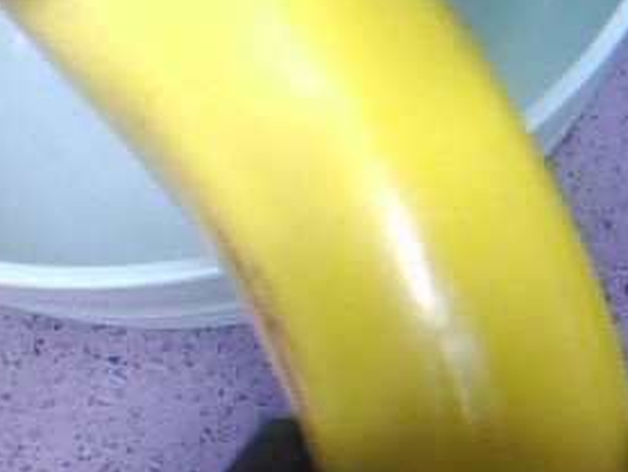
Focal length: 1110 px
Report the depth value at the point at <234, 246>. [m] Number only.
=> 0.099
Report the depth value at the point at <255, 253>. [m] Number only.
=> 0.097
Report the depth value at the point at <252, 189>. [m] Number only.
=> 0.095
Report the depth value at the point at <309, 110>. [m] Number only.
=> 0.092
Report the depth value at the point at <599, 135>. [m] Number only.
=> 0.286
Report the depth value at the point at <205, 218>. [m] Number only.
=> 0.101
